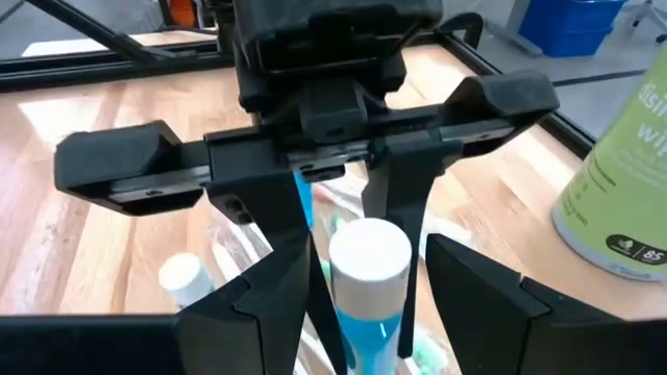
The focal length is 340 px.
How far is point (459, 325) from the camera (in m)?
0.083
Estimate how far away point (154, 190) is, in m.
0.121
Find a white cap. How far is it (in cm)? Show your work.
Pixel: (369, 246)
Endpoints: (361, 318), (374, 219)
Apparent span = sqrt((374 - 361)^2 + (318 - 219)^2) = 100 px
Physical span: about 2.9 cm
Depth = focal length * physical span / apparent span = 340 * 2.9 / 100 = 9.9 cm
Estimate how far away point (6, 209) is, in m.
0.329
